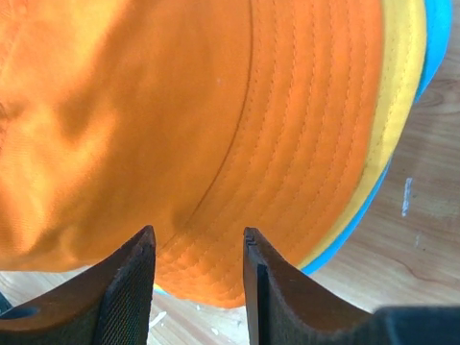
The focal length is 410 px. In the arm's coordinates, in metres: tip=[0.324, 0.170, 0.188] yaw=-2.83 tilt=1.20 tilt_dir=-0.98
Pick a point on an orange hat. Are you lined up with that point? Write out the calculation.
Orange hat: pixel (72, 100)
Going straight down, the gripper lands at: (233, 244)
Error right in the picture ≈ -0.006 m
Error up in the picture ≈ 0.034 m
Picture right, in the arm's axes = (cos(yaw), sin(yaw)) = (cos(-2.83), sin(-2.83)) = (-0.952, -0.307)
Picture up, in the arm's axes = (-sin(yaw), cos(yaw)) = (0.307, -0.952)
Move = error right × picture right + error up × picture up = -0.006 × (-0.952, -0.307) + 0.034 × (0.307, -0.952) = (0.016, -0.031) m
Goal = tip + move = (0.324, 0.170) + (0.016, -0.031) = (0.340, 0.139) m
Length of the move = √(0.016² + (-0.031)²) = 0.035 m
Lined up (within 0.02 m)? 0.035 ≥ 0.02, so no
